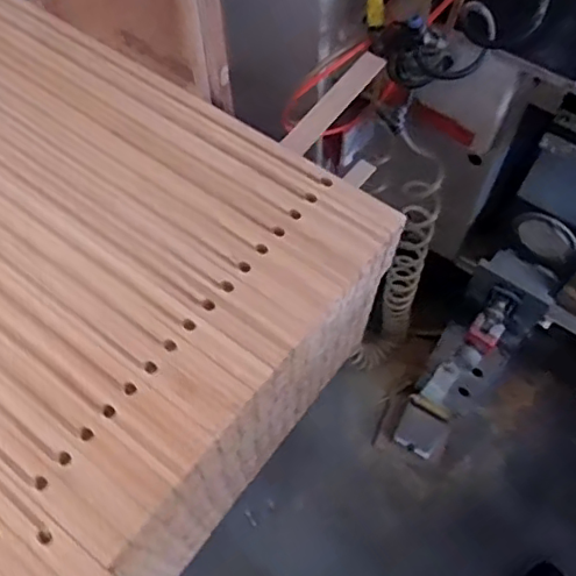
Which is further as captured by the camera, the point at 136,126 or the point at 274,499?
the point at 274,499

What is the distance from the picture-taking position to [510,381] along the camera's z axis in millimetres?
1477

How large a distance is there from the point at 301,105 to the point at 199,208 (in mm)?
393

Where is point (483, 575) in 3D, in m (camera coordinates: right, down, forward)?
(0.400, 0.589, 1.401)

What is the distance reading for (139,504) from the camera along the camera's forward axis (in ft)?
1.67

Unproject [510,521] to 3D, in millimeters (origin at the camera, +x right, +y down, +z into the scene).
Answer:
(464, 487, 1422)

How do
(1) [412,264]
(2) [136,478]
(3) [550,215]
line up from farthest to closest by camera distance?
(1) [412,264], (3) [550,215], (2) [136,478]

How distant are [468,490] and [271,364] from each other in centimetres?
105.1

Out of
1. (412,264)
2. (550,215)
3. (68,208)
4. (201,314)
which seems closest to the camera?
(201,314)

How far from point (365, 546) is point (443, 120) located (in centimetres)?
96.0

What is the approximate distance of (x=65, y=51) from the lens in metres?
0.75

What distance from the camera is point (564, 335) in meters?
1.33

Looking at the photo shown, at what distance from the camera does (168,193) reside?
647 mm

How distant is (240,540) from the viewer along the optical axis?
1.44 metres

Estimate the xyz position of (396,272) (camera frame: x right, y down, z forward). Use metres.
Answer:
(0.201, -0.029, 1.238)

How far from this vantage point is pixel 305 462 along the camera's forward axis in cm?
152.2

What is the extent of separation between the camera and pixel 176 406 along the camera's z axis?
541 mm

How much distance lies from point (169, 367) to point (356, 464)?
1.04 metres

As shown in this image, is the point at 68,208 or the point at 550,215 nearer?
the point at 68,208

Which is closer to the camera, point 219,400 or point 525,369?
point 219,400

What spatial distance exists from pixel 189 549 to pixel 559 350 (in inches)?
35.35

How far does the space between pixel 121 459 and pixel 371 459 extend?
3.495 ft

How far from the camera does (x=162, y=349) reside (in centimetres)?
56.5
